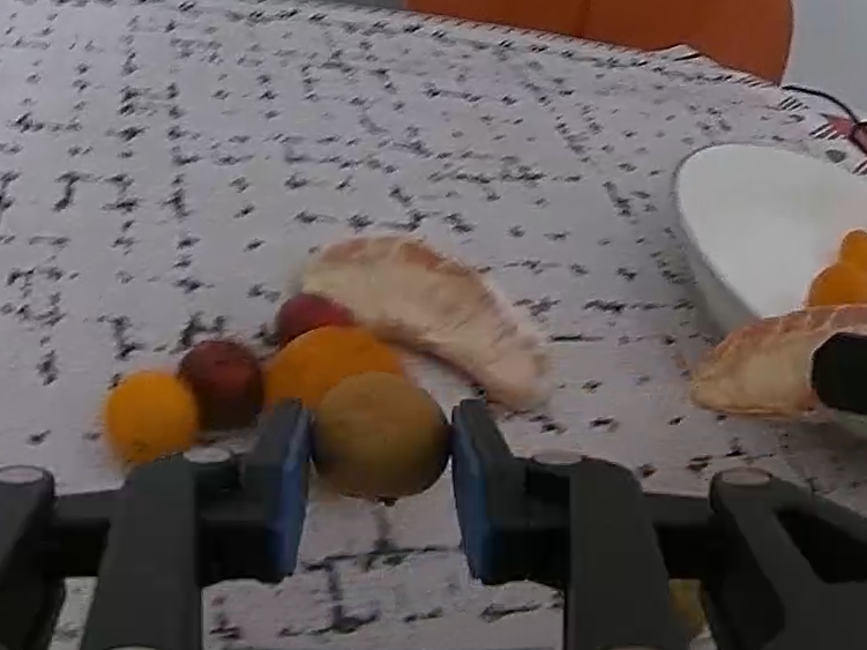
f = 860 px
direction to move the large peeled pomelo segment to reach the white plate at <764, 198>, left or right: right
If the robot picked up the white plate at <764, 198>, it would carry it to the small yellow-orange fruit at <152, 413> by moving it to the left in the frame.
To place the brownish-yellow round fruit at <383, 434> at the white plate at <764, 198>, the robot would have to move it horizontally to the right in the image.
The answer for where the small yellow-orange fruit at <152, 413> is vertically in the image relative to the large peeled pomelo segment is down.
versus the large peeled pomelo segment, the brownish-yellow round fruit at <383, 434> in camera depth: closer
